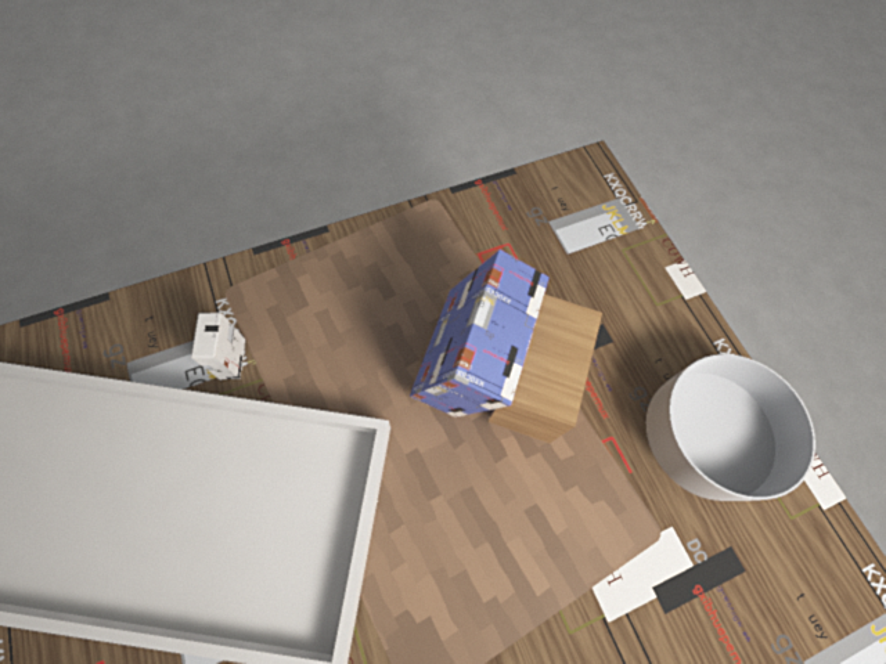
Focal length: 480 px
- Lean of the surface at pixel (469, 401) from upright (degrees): 0°
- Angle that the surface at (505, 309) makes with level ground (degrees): 21°
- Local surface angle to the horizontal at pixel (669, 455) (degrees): 88°
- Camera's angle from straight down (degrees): 22°
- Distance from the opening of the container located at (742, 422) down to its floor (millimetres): 41 mm
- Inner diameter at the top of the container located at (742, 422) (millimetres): 111 mm
